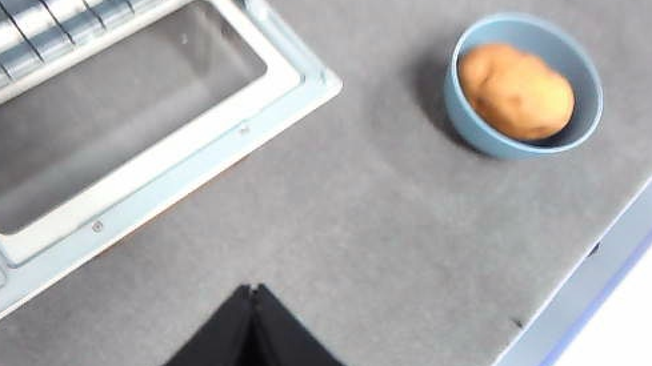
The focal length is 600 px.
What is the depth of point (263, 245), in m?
0.444
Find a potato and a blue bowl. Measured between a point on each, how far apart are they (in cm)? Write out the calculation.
Potato: at (524, 99), depth: about 45.1 cm
Blue bowl: at (536, 36), depth: about 48.6 cm
Offset in the image plane: about 6.0 cm
Depth offset = 48.6 - 45.1 = 3.5 cm
Distance = sqrt(offset in the image plane^2 + depth offset^2) = sqrt(6.0^2 + 3.5^2) = 6.9 cm
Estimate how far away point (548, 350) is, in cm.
45.6
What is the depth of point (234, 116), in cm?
43.0
